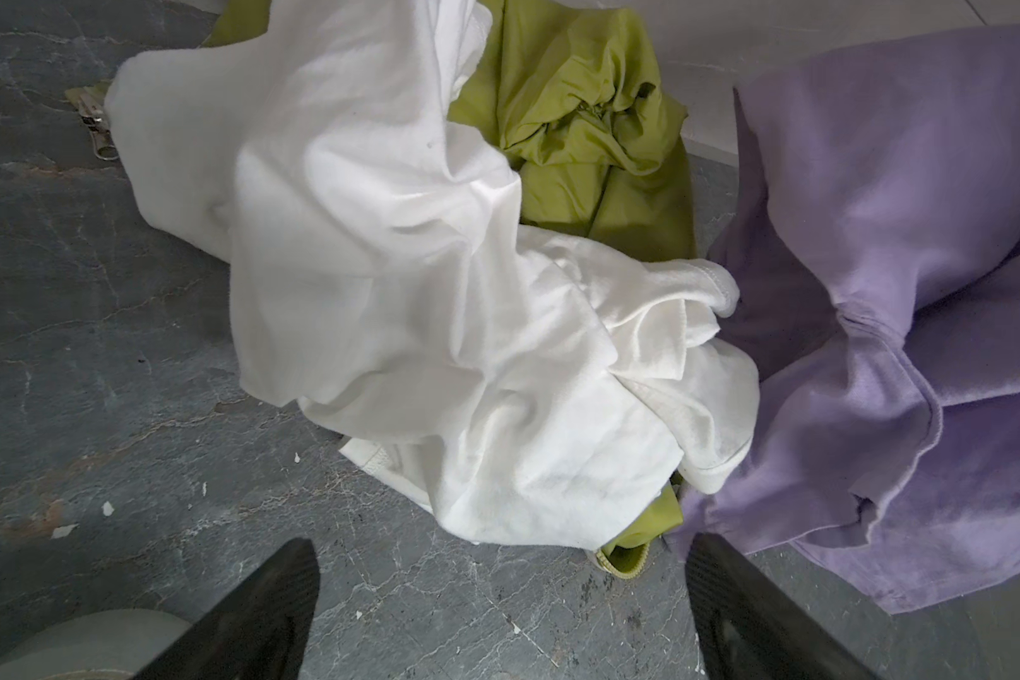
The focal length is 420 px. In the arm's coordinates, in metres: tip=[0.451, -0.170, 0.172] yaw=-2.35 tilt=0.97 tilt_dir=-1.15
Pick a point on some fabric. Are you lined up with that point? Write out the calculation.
Fabric: pixel (466, 336)
Where the gripper would land if it went straight down: (357, 548)
Offset right in the image ≈ 0.013 m
Offset up in the image ≈ 0.076 m
Image right, in the arm's axes = (cos(yaw), sin(yaw)) = (cos(-2.35), sin(-2.35)) = (-0.703, -0.711)
Image up, in the arm's axes = (-sin(yaw), cos(yaw)) = (0.711, -0.703)
Move = offset right * image right + offset up * image up = 0.013 * (-0.703, -0.711) + 0.076 * (0.711, -0.703) = (0.045, -0.063) m
New position = tip + move = (0.451, -0.170) + (0.045, -0.063) = (0.496, -0.233) m
Distance to move = sqrt(0.045^2 + (-0.063)^2) = 0.077 m
Lined up (within 0.02 m)? 0.077 >= 0.02, so no
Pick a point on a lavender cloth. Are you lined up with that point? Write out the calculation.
Lavender cloth: pixel (912, 247)
Where the gripper would land if it went straight down: (357, 548)
Offset right in the image ≈ 0.204 m
Offset up in the image ≈ 0.123 m
Image right, in the arm's axes = (cos(yaw), sin(yaw)) = (cos(-2.35), sin(-2.35)) = (-0.703, -0.711)
Image up, in the arm's axes = (-sin(yaw), cos(yaw)) = (0.711, -0.703)
Move = offset right * image right + offset up * image up = 0.204 * (-0.703, -0.711) + 0.123 * (0.711, -0.703) = (-0.056, -0.232) m
New position = tip + move = (0.451, -0.170) + (-0.056, -0.232) = (0.395, -0.402) m
Distance to move = sqrt((-0.056)^2 + (-0.232)^2) = 0.239 m
Lined up (within 0.02 m)? 0.239 >= 0.02, so no
